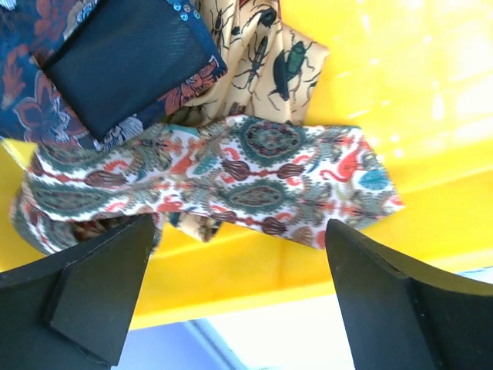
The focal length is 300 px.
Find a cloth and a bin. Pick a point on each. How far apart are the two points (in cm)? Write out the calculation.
Cloth: at (274, 179), depth ~ 18.1 cm
Bin: at (408, 72), depth ~ 15.7 cm
Difference across the image ~ 8.8 cm
Depth difference = 18.1 - 15.7 = 2.4 cm
Total distance = sqrt(difference across the image**2 + depth difference**2) = sqrt(8.8**2 + 2.4**2) = 9.1 cm
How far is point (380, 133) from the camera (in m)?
0.17
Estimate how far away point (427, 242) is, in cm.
15.4
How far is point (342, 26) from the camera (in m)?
0.15
